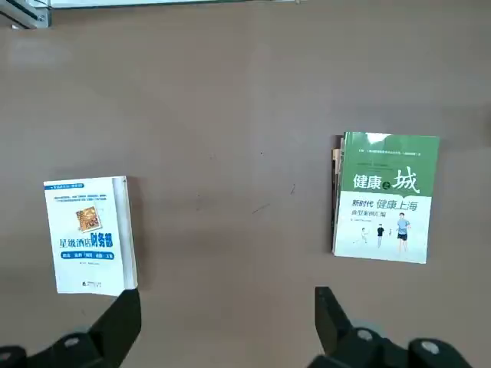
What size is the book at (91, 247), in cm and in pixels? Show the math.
Physical size ≈ 23.3 cm
Opposite edges: (84, 178), (97, 293)
Size in the image = √((97 - 84)² + (293 - 178)²) = 116 px
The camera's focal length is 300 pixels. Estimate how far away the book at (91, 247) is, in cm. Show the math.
Depth = focal length · physical size / size in the image = 300 · 23.3 / 116 = 60.3 cm
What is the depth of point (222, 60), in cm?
59.4
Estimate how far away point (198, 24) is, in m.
0.591
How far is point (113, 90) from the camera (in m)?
0.608
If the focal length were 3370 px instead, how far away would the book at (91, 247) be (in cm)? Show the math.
Depth = focal length · physical size / size in the image = 3370 · 23.3 / 116 = 676.9 cm
